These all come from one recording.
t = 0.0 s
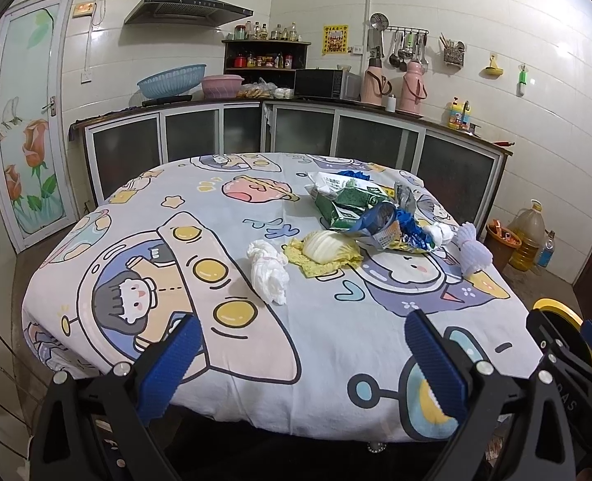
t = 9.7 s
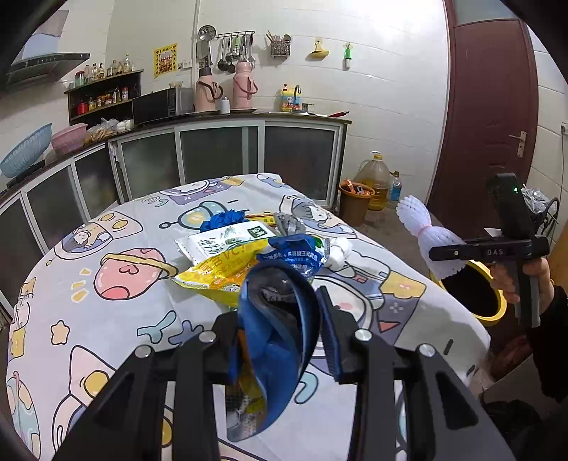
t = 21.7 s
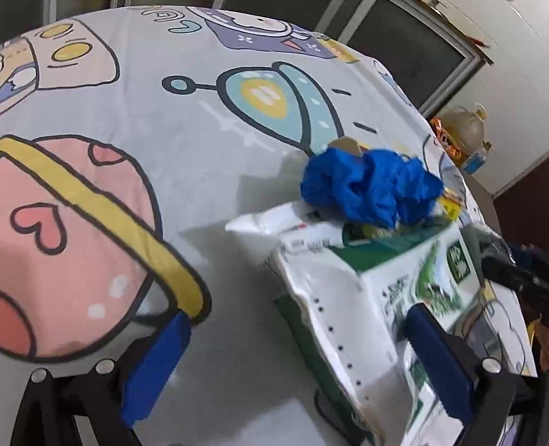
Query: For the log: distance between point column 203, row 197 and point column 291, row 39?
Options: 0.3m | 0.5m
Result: 0.3m
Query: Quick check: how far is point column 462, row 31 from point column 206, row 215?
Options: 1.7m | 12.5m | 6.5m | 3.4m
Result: 1.7m
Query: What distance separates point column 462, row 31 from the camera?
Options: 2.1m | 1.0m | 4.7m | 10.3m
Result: 1.0m
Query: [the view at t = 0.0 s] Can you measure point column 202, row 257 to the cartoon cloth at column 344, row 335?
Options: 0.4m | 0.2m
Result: 0.2m
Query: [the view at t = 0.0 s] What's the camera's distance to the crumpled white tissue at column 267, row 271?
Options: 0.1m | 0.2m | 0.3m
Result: 0.3m
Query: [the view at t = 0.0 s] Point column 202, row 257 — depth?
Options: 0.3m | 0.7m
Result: 0.3m
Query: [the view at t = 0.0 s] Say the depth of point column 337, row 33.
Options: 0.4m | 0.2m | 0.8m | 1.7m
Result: 1.7m
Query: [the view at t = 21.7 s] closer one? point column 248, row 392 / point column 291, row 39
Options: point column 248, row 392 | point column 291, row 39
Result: point column 248, row 392
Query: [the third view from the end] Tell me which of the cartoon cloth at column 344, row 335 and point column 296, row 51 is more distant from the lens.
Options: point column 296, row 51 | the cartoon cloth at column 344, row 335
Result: point column 296, row 51
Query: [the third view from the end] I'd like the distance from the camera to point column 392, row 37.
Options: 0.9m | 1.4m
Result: 1.4m
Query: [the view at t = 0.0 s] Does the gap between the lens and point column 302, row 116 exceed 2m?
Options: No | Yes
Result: No
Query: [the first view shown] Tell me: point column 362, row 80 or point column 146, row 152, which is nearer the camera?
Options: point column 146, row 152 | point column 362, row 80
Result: point column 146, row 152
